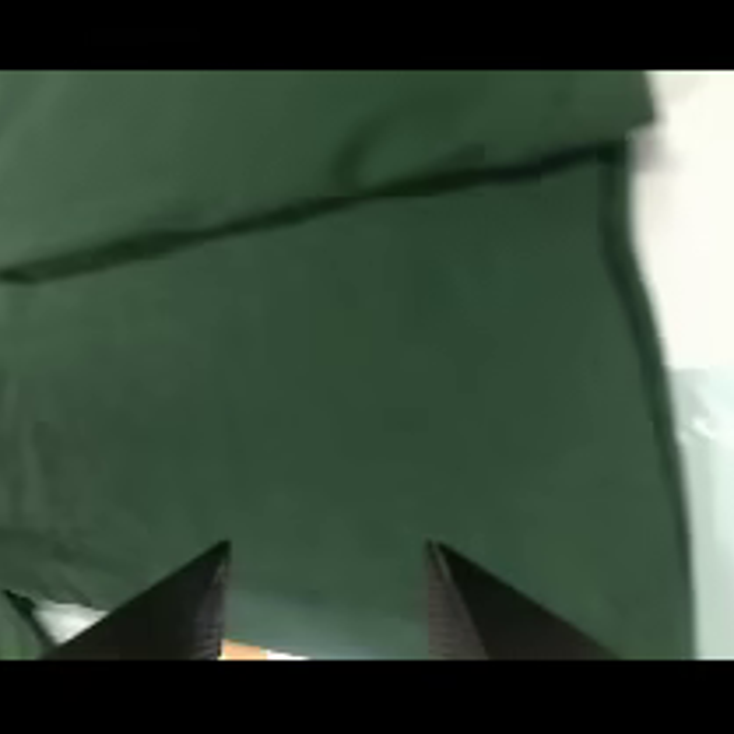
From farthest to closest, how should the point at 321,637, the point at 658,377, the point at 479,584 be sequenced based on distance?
the point at 321,637
the point at 658,377
the point at 479,584

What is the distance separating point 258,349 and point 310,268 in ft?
0.148

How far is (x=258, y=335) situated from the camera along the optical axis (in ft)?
1.106

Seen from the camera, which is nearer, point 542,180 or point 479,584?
point 479,584

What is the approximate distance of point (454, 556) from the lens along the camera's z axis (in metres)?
0.184

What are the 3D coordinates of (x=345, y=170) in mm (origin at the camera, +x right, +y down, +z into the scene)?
(-8, -71, 295)

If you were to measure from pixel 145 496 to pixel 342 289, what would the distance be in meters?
0.161

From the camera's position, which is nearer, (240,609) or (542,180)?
(542,180)

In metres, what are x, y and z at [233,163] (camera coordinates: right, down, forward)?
(-0.053, -0.081, 0.324)

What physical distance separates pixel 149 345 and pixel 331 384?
105 mm

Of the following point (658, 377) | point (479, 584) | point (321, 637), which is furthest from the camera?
point (321, 637)

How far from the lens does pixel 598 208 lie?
251 mm

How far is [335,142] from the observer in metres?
0.295

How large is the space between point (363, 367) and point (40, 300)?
0.196 metres

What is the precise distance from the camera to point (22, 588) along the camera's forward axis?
424 mm

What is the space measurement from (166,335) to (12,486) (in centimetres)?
14.1

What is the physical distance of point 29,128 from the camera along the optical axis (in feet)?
1.292

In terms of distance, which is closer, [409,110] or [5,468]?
[409,110]

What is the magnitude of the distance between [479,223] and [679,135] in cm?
6.5

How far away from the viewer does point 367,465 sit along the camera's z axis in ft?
1.046

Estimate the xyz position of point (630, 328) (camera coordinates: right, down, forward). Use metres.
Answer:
(0.080, -0.012, 0.252)

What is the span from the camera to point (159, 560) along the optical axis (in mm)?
393

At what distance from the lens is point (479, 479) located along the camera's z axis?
29.2 cm
